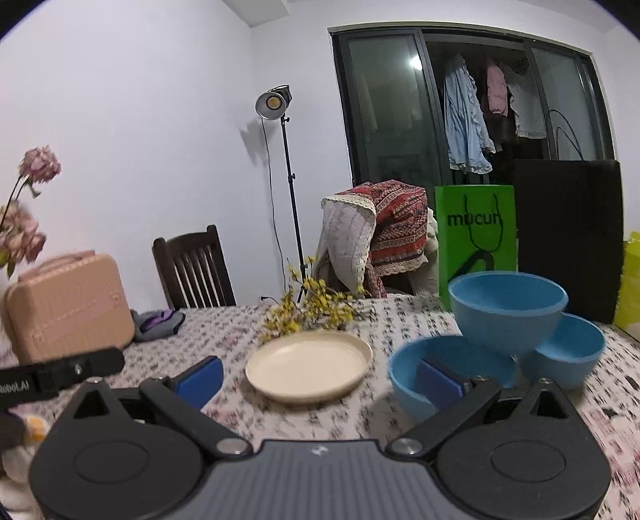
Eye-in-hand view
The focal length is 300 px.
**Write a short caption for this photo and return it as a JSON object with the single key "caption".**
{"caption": "A gripper faces a patterned tabletop with a cream plate, blue bowls and yellow flowers"}

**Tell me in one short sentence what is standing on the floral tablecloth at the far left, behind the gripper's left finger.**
It is a pink hard case with rounded corners and a handle on top.

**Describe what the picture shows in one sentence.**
A black gripper with blue pads points at a table with a floral cloth holding a pale plate, blue bowls, yellow flowers and a pink case, with a chair, a floor lamp, bags and hanging clothes behind.

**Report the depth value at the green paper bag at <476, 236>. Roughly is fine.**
0.57 m

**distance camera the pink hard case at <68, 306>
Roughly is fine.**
0.46 m

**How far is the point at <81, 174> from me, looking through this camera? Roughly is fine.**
0.62 m

